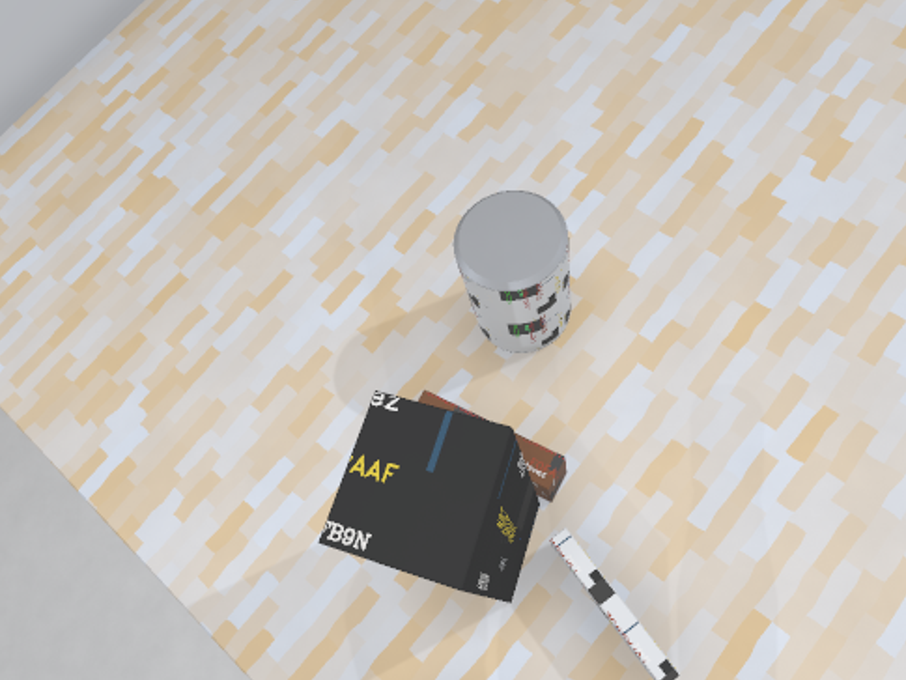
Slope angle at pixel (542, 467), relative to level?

0°.

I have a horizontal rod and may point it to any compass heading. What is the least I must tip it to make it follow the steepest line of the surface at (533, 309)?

90°.

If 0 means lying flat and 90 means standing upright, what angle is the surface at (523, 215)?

0°.

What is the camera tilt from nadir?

26°.

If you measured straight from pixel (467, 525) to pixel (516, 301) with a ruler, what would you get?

19 centimetres.

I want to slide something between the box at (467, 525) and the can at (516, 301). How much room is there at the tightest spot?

11 centimetres.

